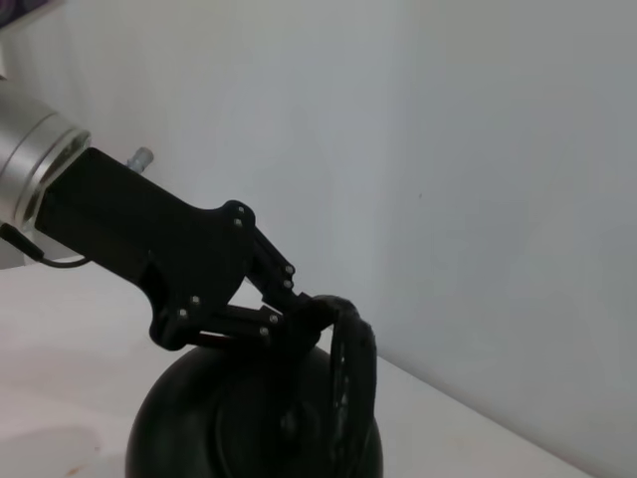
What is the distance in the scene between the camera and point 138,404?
46.3 centimetres

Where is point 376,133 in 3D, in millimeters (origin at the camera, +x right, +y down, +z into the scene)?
(41, -85, 480)

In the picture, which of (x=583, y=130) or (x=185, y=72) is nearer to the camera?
(x=583, y=130)

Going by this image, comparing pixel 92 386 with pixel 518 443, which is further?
pixel 92 386

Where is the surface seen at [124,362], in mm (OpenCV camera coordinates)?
(-173, 106, 524)

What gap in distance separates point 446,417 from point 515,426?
0.049 metres

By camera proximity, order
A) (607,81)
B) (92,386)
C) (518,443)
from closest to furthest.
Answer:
(607,81)
(518,443)
(92,386)

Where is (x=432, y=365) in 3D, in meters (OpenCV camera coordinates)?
(0.087, 0.102, 0.489)

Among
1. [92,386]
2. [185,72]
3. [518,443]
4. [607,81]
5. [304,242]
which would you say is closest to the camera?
[607,81]

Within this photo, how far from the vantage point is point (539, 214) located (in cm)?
38.8

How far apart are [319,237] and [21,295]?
34.3cm

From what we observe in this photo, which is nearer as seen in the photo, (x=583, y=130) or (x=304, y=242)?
(x=583, y=130)

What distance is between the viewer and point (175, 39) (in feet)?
2.232

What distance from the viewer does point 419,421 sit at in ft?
1.461

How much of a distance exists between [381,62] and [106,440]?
1.112ft

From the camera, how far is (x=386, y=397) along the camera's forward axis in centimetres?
47.5

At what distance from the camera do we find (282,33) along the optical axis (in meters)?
0.540

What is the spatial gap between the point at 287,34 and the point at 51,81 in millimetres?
649

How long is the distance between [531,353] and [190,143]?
461mm

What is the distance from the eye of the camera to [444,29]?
411 mm

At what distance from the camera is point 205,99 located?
2.170 ft

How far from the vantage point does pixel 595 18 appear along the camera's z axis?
13.22 inches

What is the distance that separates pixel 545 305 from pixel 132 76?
605 millimetres
